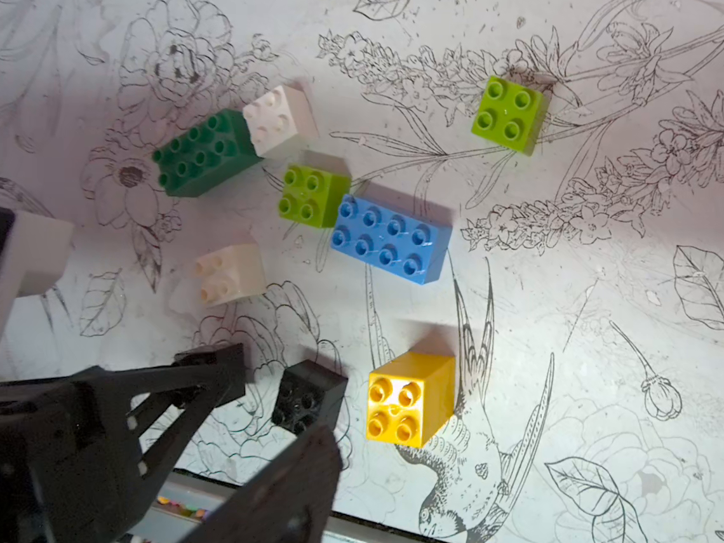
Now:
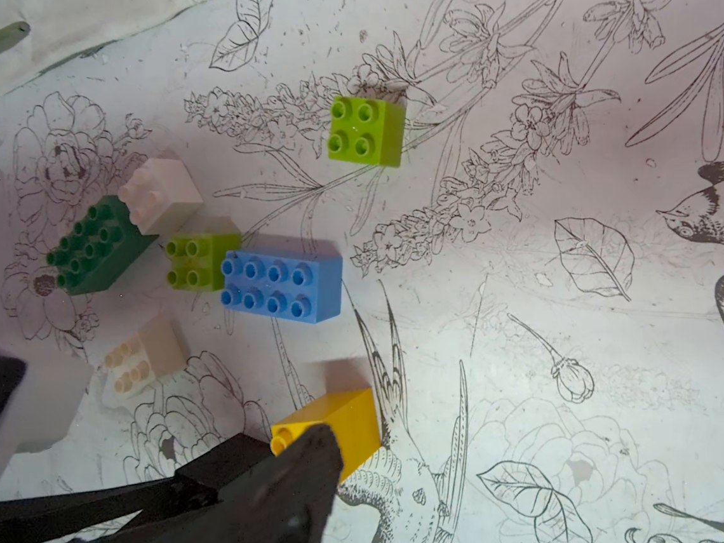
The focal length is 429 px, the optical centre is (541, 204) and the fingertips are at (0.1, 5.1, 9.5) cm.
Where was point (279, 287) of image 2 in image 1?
[393, 241]
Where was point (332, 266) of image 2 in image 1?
[445, 234]
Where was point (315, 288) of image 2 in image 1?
[430, 251]
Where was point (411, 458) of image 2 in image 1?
[481, 432]
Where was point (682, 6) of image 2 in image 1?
out of view
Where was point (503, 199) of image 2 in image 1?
[629, 213]
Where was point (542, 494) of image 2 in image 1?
[607, 496]
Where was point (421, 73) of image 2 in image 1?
[572, 73]
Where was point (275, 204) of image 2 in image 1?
[394, 159]
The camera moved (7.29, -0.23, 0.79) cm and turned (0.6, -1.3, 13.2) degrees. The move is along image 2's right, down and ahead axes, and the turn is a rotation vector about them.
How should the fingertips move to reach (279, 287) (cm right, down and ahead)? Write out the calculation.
Same point in image 1: (393, 241)
Lens distortion: small
With the camera's turn undone = (393, 241) rotated by (-0.6, 1.3, -13.2) degrees = (416, 277)
Parallax in x = 416 - 279 = 137 px
Pixels from centre = 416 - 541 = -125 px
Depth = (focal length × move right - pixels from centre × move ahead) / parallax = (429 × 7.29 - (-125) × 0.79) / 137 = (3127.41 - (-98.75)) / 137 = 3226.16 / 137 = 23.5 cm
Right of the camera ≈ -14.3 cm
Down from the camera ≈ 4.2 cm
Offset = (right, down, depth) - fingertips = (-14.3, 4.2, 23.5) - (0.1, 5.1, 9.5) = (-14.4, -0.9, 14.0) cm
Would the fingertips close on that exact spot? no
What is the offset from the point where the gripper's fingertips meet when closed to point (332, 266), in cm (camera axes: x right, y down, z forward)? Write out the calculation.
Same point in image 1: (445, 234)
Lens distortion: small
With the camera's turn undone = (445, 234) rotated by (-0.6, 1.3, -13.2) degrees = (465, 258)
Parallax in x = 465 - 332 = 133 px
Pixels from centre = 465 - 541 = -76 px
Depth = (focal length × move right - pixels from centre × move ahead) / parallax = (429 × 7.29 - (-76) × 0.79) / 133 = (3127.41 - (-60.04)) / 133 = 3187.45 / 133 = 24.0 cm
Right of the camera ≈ -11.7 cm
Down from the camera ≈ 3.2 cm
Offset = (right, down, depth) - fingertips = (-11.7, 3.2, 24.0) - (0.1, 5.1, 9.5) = (-11.8, -1.9, 14.5) cm
Would the fingertips close on that exact spot? no
